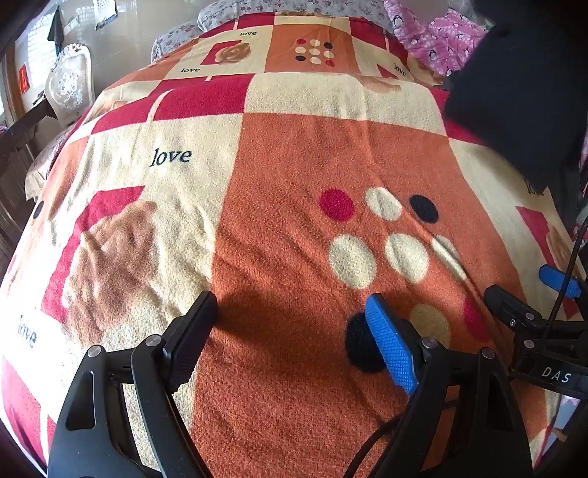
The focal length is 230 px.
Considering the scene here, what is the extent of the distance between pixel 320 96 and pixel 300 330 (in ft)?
0.781

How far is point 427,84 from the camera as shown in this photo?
593 millimetres

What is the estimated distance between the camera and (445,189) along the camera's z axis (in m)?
0.180

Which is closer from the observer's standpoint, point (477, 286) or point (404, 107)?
point (477, 286)

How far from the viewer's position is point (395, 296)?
0.118 metres

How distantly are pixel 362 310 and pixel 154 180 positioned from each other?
21.1 centimetres

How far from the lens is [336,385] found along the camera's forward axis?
0.297 ft

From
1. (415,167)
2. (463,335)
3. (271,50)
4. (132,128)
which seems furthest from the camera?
(271,50)

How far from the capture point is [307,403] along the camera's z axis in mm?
85

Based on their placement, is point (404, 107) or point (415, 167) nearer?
point (415, 167)

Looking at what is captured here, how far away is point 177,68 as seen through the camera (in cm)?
42.3

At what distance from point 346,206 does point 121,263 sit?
0.566ft

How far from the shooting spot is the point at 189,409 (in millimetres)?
81

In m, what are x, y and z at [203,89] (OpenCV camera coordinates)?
(-0.110, -0.190, 0.224)

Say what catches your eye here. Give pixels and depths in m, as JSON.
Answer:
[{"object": "blanket", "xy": [279, 154], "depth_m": 0.200}]

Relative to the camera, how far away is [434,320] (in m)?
0.106

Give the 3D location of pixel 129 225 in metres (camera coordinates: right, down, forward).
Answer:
(-0.134, -0.012, 0.153)

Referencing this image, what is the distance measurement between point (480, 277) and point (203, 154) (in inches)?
10.46
